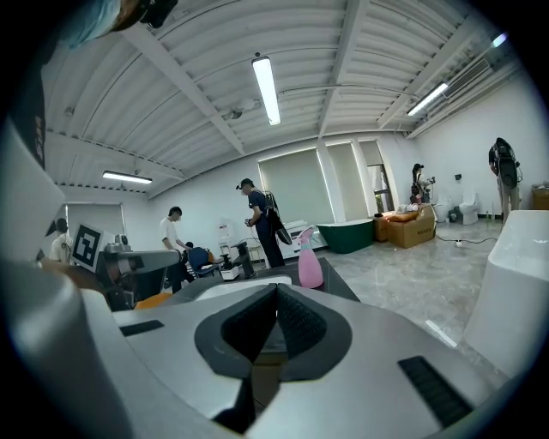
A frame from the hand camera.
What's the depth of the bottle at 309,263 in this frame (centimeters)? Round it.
~43 centimeters.
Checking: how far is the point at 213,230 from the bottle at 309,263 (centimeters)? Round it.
~342 centimeters.
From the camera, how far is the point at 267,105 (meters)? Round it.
~1.48 meters.
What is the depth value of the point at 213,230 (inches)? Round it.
~131 inches.
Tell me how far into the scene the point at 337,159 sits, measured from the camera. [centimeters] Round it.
~306 centimeters.
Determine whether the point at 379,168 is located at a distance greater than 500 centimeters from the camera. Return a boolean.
False
